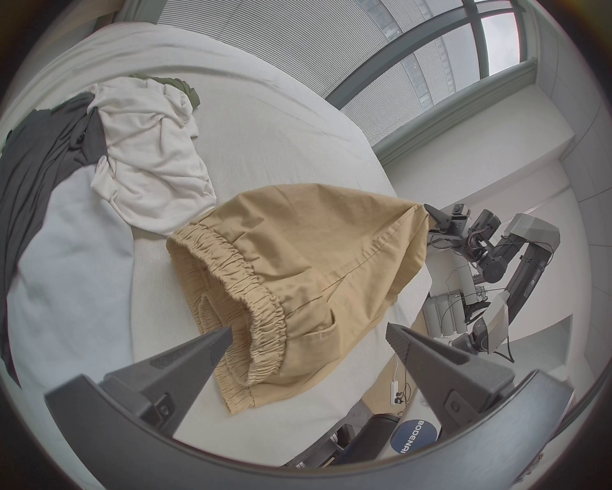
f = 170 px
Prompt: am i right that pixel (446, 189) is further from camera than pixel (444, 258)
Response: No

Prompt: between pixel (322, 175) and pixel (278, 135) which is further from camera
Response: Pixel (322, 175) sits farther back.

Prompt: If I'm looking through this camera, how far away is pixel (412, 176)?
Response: Approximately 1.63 m.

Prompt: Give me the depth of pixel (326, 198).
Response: 0.23 m, roughly.

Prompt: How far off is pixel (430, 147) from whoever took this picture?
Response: The camera is 1.43 m from pixel (430, 147).

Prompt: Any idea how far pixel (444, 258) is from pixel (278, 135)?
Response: The distance is about 2.63 m.

